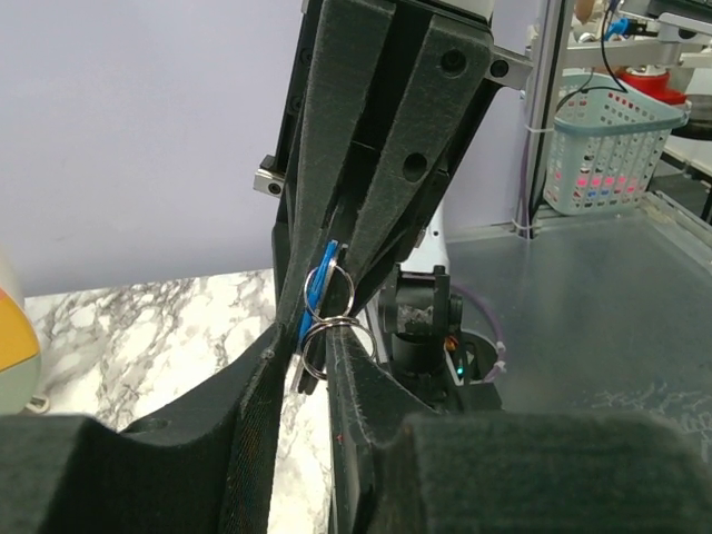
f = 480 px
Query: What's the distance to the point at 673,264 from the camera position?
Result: Somewhere near 29.7 in.
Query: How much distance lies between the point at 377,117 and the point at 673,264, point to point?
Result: About 30.0 in.
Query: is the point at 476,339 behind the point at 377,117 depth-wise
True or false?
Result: True.
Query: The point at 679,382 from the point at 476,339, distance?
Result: ~9.0 in
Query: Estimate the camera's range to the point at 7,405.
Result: Somewhere near 20.5 in.
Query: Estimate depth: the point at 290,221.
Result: Roughly 7.2 in.
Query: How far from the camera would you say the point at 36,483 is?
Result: It's 1.1 in away.
